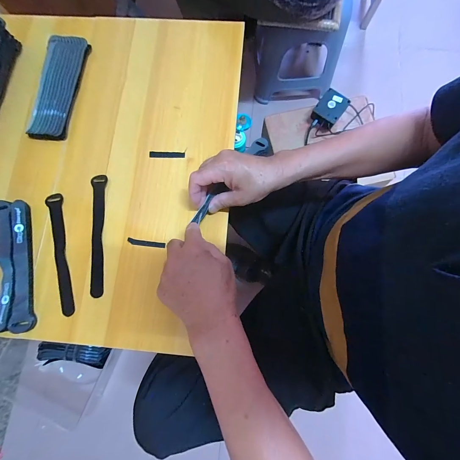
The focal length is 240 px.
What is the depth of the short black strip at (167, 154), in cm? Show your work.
Edge pixels: (149, 154), (185, 155)
Physical size ~ 6.2 cm
Size in the image = sqrt((185 - 149)**2 + (155 - 154)**2) = 36 px
Distance = focal length * physical size / size in the image = 240 * 6.2 / 36 = 41.3 cm
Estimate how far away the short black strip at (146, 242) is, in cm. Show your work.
Edge pixels: (127, 240), (165, 246)
Physical size ~ 6.2 cm
Size in the image = sqrt((165 - 127)**2 + (246 - 240)**2) = 38 px
Distance = focal length * physical size / size in the image = 240 * 6.2 / 38 = 39.2 cm
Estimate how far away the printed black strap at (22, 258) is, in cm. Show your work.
Edge pixels: (22, 200), (22, 332)
Physical size ~ 20.3 cm
Size in the image = 332 - 200 = 132 px
Distance = focal length * physical size / size in the image = 240 * 20.3 / 132 = 36.9 cm
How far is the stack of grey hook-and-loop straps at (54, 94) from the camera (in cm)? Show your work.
Edge pixels: (71, 36), (46, 139)
Physical size ~ 19.1 cm
Size in the image = sqrt((71 - 46)**2 + (139 - 36)**2) = 106 px
Distance = focal length * physical size / size in the image = 240 * 19.1 / 106 = 43.2 cm
